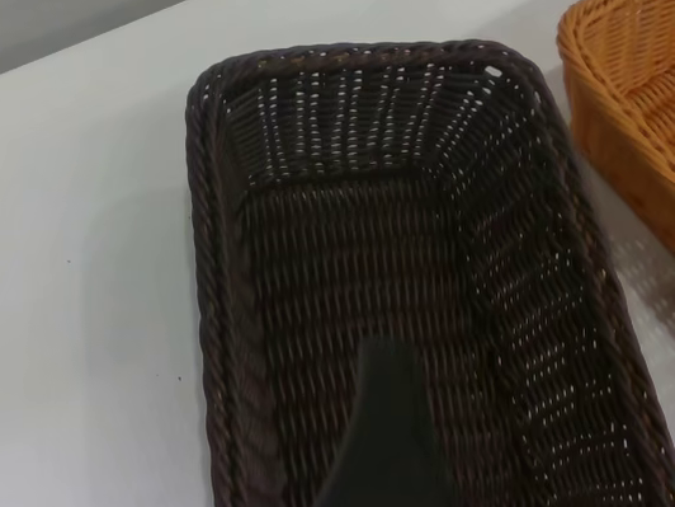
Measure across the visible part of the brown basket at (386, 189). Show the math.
Physical size ~ 20.4 cm
Edges: (200, 301), (611, 272)
Size in pixels = sqrt((611 - 200)**2 + (301 - 272)**2) = 412 px
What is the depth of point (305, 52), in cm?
44.0
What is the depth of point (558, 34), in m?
0.476
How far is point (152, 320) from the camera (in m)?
0.482
